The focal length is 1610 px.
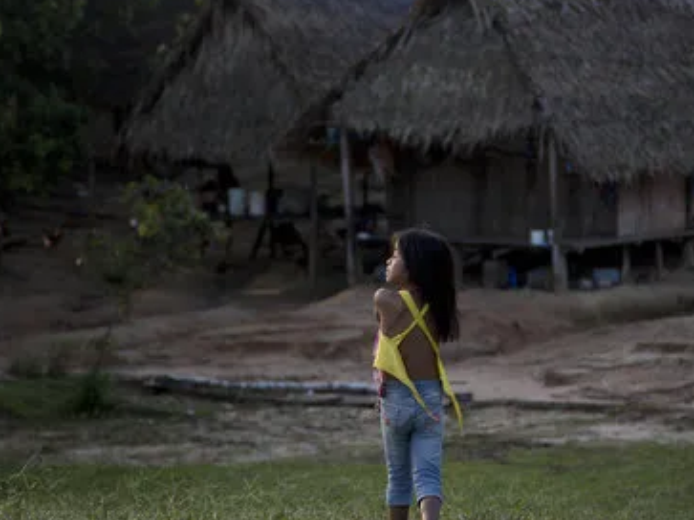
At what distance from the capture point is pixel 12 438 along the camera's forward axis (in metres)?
13.2

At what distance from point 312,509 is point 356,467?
3.03 m

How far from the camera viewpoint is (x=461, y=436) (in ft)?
42.9

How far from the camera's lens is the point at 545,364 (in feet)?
55.0

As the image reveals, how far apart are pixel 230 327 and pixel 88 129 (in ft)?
37.8

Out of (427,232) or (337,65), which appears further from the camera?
(337,65)

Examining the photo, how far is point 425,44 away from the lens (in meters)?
20.9

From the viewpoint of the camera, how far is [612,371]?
625 inches

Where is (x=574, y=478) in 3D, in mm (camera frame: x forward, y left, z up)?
(11125, -1575, -1517)

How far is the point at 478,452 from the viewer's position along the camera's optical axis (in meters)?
12.5

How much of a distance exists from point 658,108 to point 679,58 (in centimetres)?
141

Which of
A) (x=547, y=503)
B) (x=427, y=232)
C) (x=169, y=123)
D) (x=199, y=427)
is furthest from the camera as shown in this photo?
(x=169, y=123)

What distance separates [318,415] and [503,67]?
7.14m

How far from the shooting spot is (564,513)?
8.73m

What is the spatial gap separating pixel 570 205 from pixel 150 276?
597 cm

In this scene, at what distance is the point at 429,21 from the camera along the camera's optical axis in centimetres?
2122

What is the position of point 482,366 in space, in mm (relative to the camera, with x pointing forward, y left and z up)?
(17009, -1435, -1122)

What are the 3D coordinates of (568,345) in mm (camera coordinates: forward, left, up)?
(17664, -2440, -937)

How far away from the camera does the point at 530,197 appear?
68.6ft

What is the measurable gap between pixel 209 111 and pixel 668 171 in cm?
712

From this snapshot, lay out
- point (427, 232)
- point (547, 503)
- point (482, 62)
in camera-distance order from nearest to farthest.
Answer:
point (427, 232), point (547, 503), point (482, 62)

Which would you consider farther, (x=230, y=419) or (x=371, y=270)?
(x=371, y=270)

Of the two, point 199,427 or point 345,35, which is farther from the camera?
point 345,35
